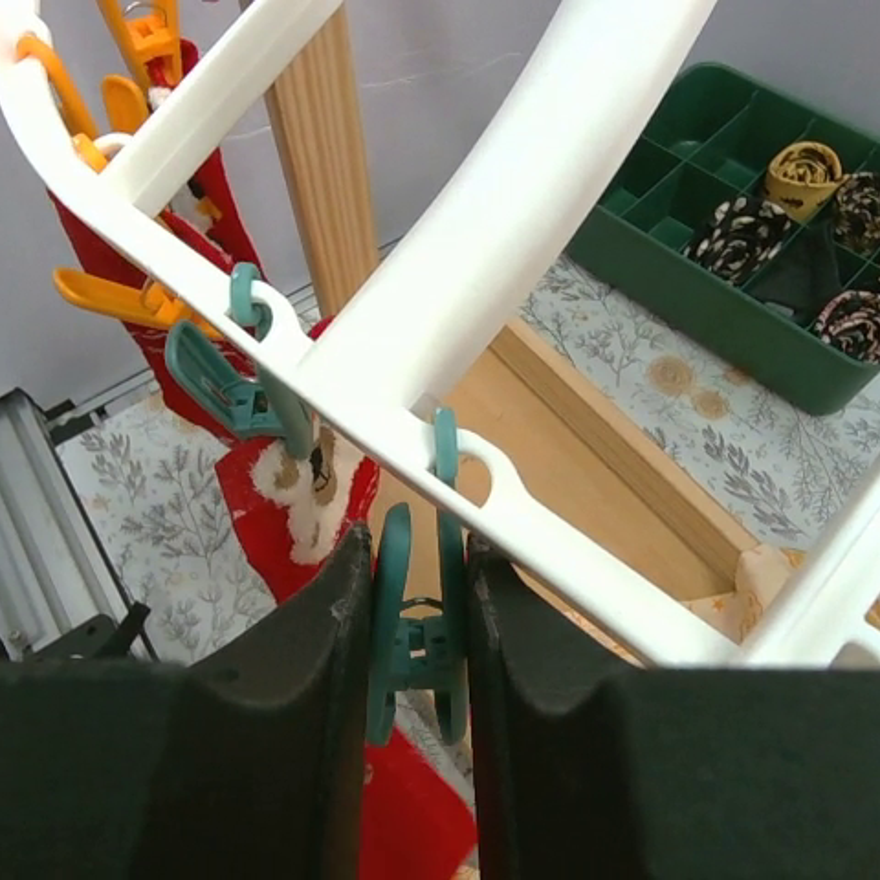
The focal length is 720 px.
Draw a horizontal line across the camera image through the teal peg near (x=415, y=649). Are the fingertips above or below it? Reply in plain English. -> In the camera image, the fingertips are above the teal peg near (x=415, y=649).
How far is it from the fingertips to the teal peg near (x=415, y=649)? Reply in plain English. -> 0.028 metres in a straight line.
